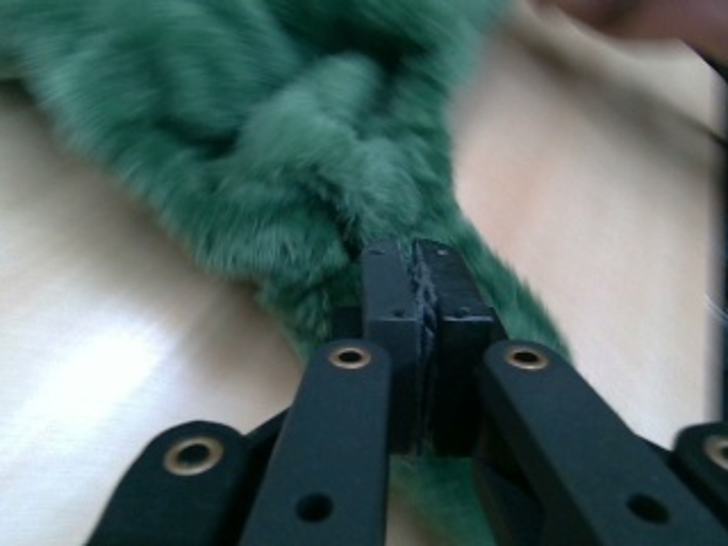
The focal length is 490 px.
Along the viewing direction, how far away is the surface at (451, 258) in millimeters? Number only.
100

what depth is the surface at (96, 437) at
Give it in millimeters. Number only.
105

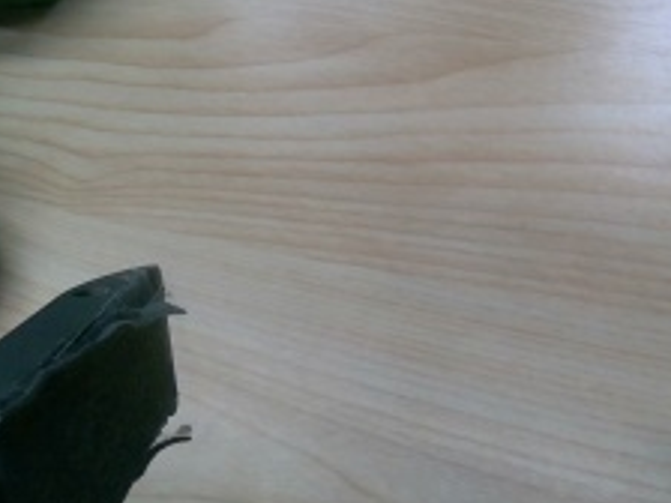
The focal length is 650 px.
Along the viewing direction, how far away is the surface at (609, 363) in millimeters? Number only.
121

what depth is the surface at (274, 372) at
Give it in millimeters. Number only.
136

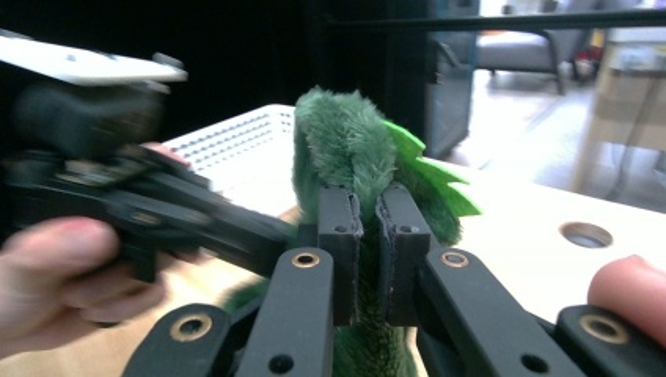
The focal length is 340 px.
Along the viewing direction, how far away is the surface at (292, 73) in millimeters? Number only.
1623

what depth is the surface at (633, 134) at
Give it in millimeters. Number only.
1093

